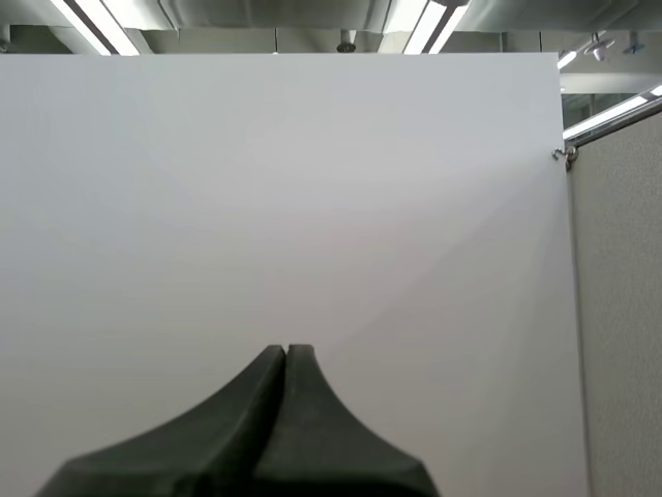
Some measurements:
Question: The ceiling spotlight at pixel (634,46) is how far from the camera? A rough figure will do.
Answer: 299 cm

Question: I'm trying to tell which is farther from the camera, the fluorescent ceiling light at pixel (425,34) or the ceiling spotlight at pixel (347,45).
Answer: The ceiling spotlight

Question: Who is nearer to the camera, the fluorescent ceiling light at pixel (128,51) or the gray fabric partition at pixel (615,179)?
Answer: The gray fabric partition

